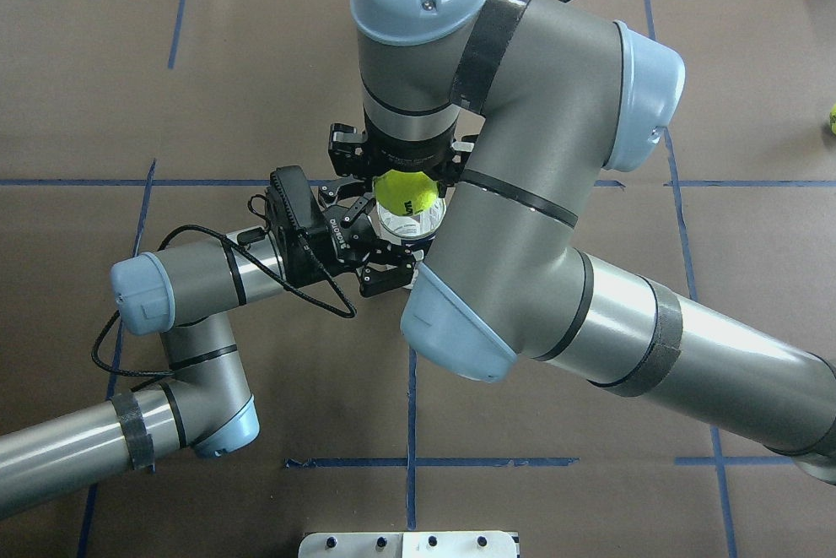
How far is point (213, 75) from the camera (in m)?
0.964
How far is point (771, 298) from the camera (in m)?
0.836
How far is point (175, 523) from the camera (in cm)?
73.0
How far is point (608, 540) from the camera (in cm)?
72.8
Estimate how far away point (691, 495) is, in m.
0.744
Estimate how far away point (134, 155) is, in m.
0.909
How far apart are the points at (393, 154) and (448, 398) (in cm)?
42.1
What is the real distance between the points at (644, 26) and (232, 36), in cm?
69.6
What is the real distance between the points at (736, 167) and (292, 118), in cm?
69.5
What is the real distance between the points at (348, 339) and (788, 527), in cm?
60.6
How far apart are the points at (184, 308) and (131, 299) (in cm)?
4.6
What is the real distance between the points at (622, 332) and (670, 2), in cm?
88.2
